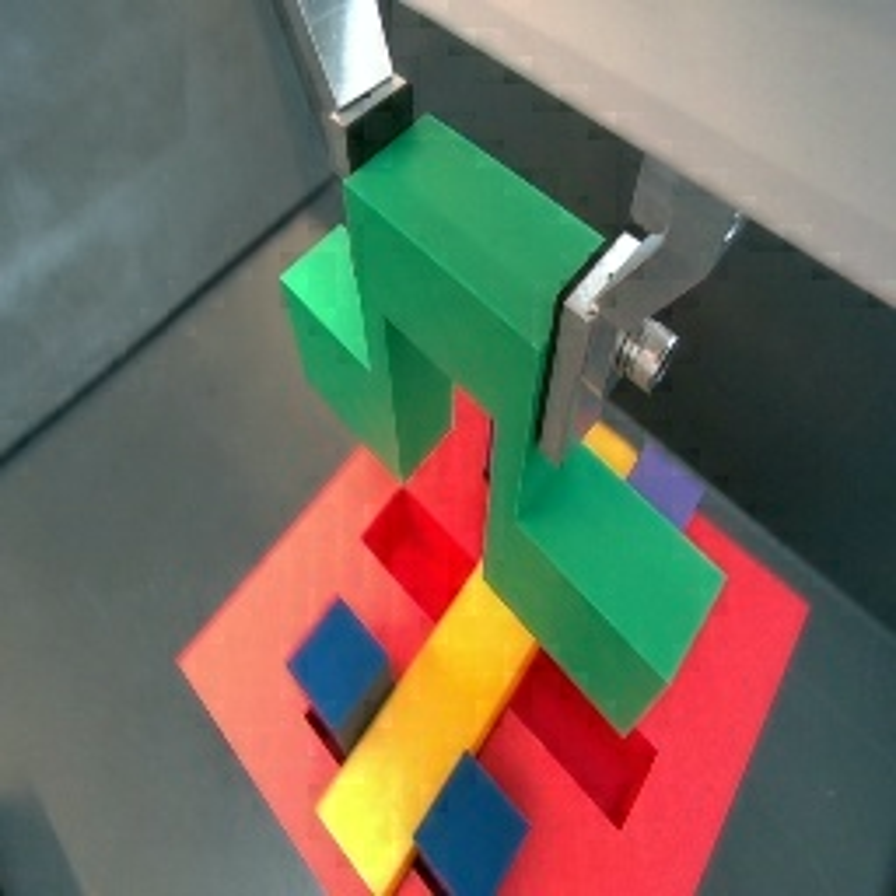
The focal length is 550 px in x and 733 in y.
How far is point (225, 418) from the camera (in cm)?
40.1
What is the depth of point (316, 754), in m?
0.254
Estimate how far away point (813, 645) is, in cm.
32.5
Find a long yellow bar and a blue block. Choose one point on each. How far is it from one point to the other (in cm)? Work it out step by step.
Long yellow bar: at (474, 659), depth ≈ 24.3 cm
Blue block: at (470, 834), depth ≈ 19.0 cm
Gap across the image ≈ 3.1 cm
Depth gap = 24.3 - 19.0 = 5.3 cm
Straight-line distance = √(gap across the image² + depth gap²) = √(3.1² + 5.3²) = 6.1 cm
